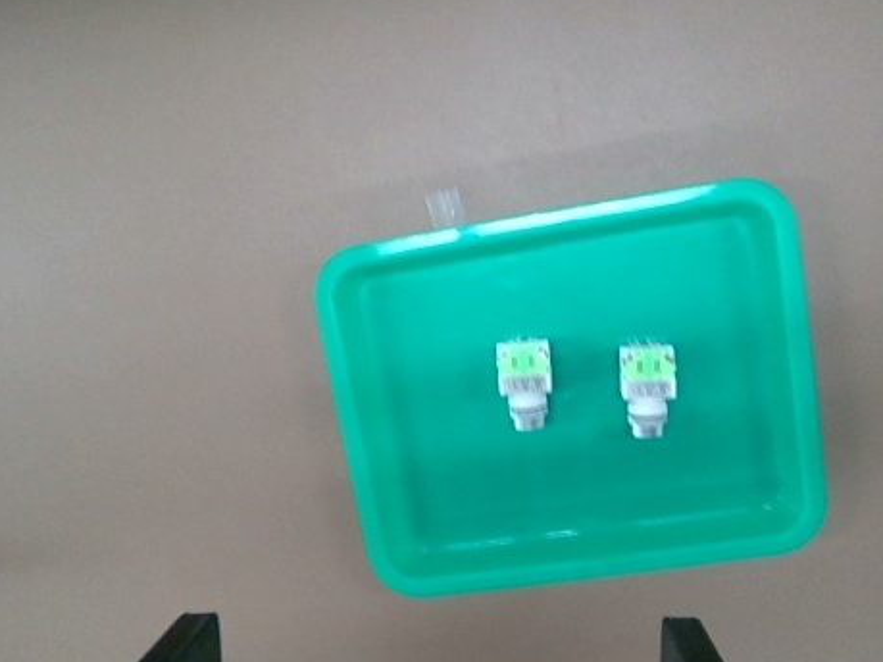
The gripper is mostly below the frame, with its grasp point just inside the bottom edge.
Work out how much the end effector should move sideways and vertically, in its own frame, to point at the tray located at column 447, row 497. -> 2.4 centimeters to the left, then 8.5 centimeters down.
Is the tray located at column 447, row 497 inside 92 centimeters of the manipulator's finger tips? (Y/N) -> Y.
